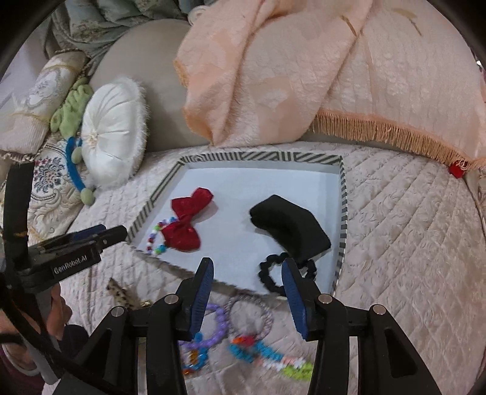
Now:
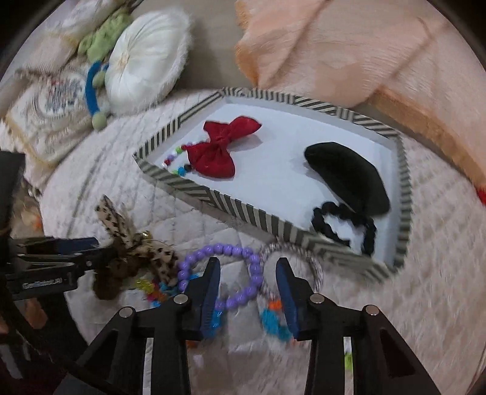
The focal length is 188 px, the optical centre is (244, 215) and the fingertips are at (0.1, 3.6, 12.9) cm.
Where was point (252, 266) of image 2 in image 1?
[218, 317]
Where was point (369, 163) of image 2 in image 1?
[305, 209]
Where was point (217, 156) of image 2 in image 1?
[184, 232]
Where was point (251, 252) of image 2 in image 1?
[218, 305]
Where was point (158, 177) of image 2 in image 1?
[146, 256]
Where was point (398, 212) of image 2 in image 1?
[338, 246]
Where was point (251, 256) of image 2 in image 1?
[217, 309]
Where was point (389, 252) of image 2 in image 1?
[330, 285]
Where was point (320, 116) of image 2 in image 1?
[266, 164]
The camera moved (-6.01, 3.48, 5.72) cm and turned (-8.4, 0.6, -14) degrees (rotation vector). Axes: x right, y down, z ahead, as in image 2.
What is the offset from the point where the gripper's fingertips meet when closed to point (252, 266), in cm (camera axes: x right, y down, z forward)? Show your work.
In image 1: (218, 317)
Lens distortion: too large to triangulate
Depth ~ 14.5 cm
Right of the camera ~ 0.7 cm
Down from the camera ~ 4.1 cm
Offset = (right, down, depth) - fingertips = (0.7, 4.1, 14.5) - (0.1, 3.6, 12.9) = (0.6, 0.5, 1.6) cm
If I closed now, would that point be between the fingertips? maybe
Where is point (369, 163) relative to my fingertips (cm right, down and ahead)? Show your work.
In image 1: (305, 209)
Lens distortion: too large to triangulate
Depth ~ 16.0 cm
Right of the camera ~ 13.2 cm
Down from the camera ~ -5.5 cm
Offset = (right, down, depth) - fingertips = (13.2, -5.5, 16.0) - (0.1, 3.6, 12.9) = (13.1, -9.1, 3.1) cm
If I closed now, would that point be between the fingertips? no
